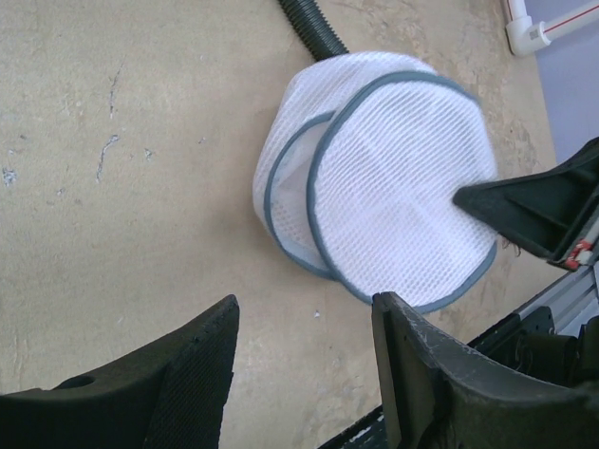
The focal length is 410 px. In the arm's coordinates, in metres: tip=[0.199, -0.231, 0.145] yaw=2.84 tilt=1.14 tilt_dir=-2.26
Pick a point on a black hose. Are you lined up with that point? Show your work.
Black hose: at (308, 23)
Where the gripper would land if lowered straight down: (179, 301)
Offset right in the picture ≈ 0.076 m
Offset up in the picture ≈ 0.215 m
Picture right, in the arm's axes = (cos(yaw), sin(yaw)) = (cos(2.84), sin(2.84)) = (-0.955, 0.297)
Picture up, in the arm's axes = (-sin(yaw), cos(yaw)) = (-0.297, -0.955)
Move = offset right × picture right + offset up × picture up = 0.076 × (-0.955, 0.297) + 0.215 × (-0.297, -0.955) = (-0.136, -0.183) m
Goal = tip + move = (0.199, -0.231) + (-0.136, -0.183) = (0.063, -0.414) m
Distance to move = √((-0.136)² + (-0.183)²) = 0.228 m
Lined up (within 0.02 m)? 0.228 ≥ 0.02, so no
